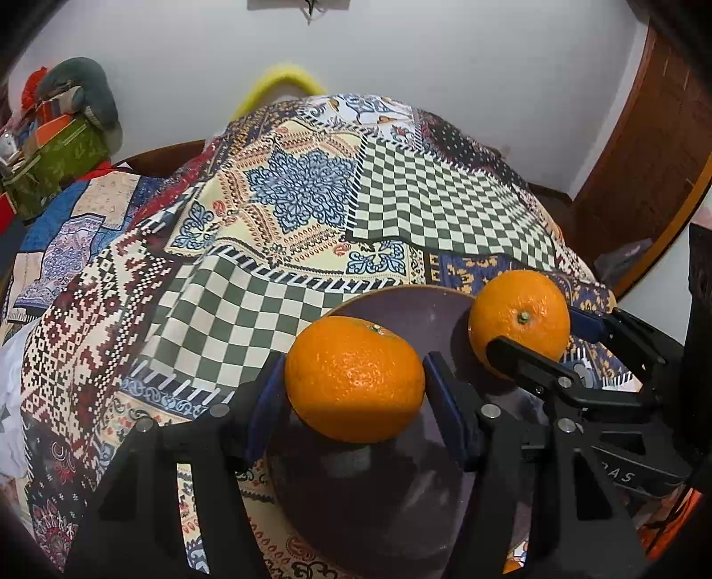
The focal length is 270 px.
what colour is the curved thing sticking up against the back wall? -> yellow
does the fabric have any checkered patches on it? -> yes, there are checkered patches on the fabric.
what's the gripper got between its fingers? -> an orange
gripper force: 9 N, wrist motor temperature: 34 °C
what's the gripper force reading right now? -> the gripper force is reading 9 N.
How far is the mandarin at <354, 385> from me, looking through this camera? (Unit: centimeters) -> 9.2
